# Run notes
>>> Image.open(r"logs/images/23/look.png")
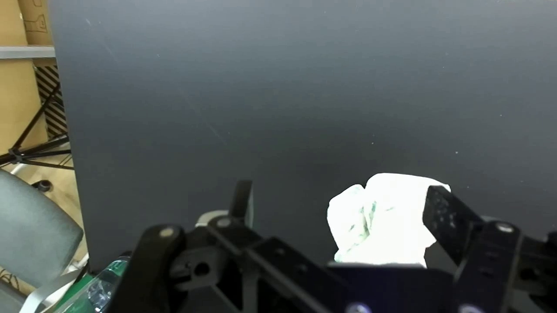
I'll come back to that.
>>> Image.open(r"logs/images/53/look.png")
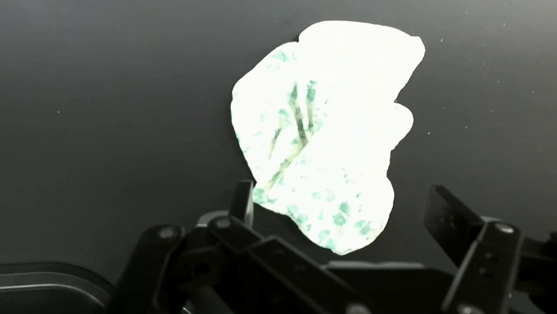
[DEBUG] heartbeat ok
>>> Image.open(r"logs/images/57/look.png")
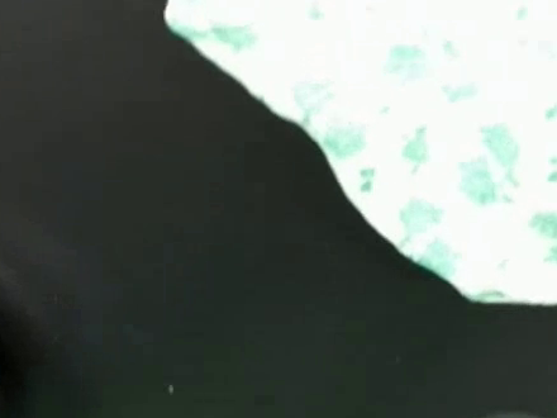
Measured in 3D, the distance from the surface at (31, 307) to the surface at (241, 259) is 0.07 m.
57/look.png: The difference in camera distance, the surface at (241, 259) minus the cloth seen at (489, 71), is 0.09 m.
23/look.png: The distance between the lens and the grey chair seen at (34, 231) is 1.31 m.
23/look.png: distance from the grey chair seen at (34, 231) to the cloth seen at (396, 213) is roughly 1.46 m
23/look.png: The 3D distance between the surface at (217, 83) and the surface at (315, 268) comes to 0.48 m.
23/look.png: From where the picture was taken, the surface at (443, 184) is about 0.49 m away.
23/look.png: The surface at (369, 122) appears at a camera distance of 0.49 m.
